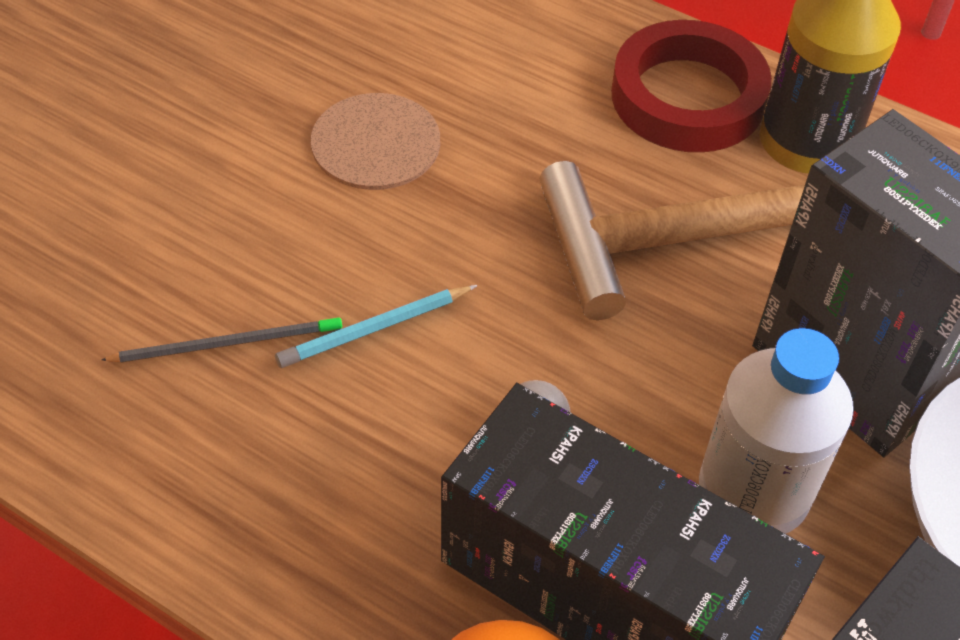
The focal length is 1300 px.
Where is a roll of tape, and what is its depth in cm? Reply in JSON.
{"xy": [687, 122], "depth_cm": 86.8}
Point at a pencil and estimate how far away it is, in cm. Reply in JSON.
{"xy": [225, 340], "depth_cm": 77.4}
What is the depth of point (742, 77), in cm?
91.2
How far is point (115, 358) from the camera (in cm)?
76.6
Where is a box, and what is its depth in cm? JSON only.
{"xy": [610, 536], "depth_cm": 60.7}
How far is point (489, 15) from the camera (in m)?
0.964
